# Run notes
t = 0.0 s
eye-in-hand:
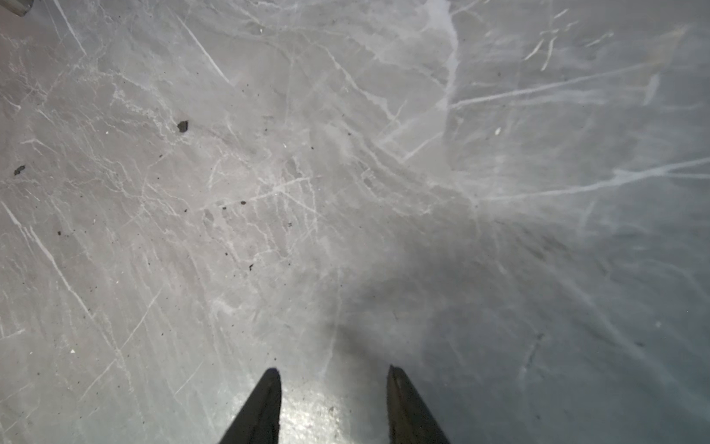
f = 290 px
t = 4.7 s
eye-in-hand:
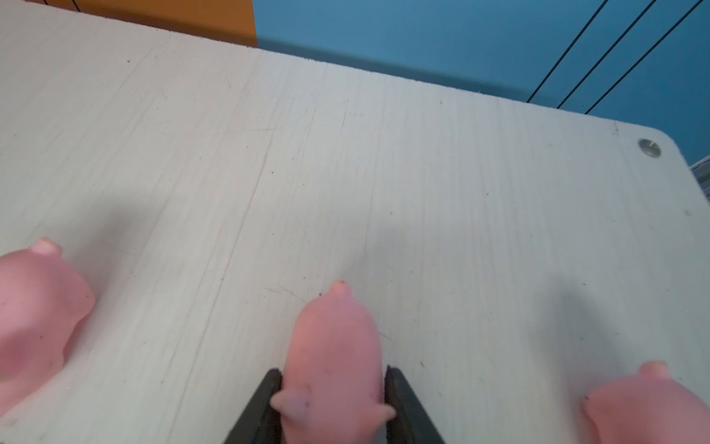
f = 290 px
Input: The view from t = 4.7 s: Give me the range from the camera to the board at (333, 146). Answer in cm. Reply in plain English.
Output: The board at (333, 146) sits about 15.1 centimetres away.
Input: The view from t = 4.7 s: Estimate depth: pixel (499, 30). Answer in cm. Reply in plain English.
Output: I'd say 29.3 centimetres.
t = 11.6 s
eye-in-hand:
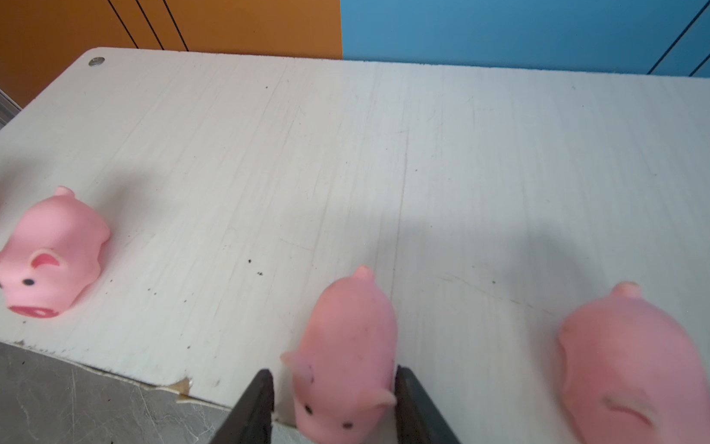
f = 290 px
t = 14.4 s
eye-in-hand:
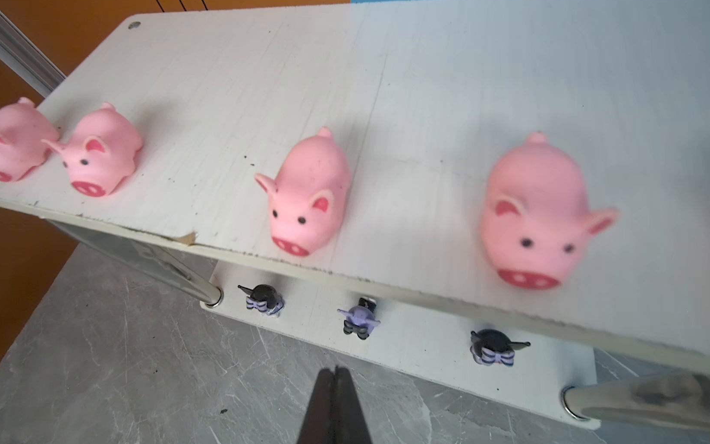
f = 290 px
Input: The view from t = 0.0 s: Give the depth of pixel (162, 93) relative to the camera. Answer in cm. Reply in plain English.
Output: 16.2 centimetres, roughly.
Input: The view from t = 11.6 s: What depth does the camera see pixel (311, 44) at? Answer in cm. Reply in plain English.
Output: I'd estimate 33.2 centimetres.
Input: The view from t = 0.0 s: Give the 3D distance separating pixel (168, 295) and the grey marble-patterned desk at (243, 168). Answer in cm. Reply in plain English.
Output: roughly 7.3 centimetres
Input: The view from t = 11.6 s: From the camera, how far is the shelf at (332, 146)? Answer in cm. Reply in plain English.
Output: The depth is 16.0 centimetres.
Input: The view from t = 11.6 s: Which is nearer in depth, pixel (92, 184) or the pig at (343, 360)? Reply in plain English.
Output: The pig at (343, 360) is in front.
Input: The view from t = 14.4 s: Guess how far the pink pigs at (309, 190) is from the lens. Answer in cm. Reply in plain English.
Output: The depth is 10.7 centimetres.
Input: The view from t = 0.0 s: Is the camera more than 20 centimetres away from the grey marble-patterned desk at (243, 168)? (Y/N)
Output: N
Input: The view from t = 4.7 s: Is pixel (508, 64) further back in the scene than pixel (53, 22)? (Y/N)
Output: Y
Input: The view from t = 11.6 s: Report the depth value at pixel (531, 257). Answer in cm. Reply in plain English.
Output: Its depth is about 12.6 centimetres.
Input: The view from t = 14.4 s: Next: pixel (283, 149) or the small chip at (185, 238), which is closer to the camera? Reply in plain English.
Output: Closer: the small chip at (185, 238)
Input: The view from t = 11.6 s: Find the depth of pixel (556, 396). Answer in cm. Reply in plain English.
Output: About 10.1 centimetres.
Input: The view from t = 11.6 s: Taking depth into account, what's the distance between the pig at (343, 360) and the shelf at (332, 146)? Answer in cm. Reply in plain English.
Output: The distance is about 10.8 centimetres.
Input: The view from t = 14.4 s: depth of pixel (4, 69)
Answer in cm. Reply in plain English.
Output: Its depth is about 47.1 centimetres.
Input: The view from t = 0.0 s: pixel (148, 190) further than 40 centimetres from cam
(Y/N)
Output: N
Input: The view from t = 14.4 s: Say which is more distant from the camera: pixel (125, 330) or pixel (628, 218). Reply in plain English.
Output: The more distant is pixel (125, 330).
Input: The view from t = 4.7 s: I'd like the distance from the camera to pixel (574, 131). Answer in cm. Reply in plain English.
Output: The depth is 18.4 centimetres.
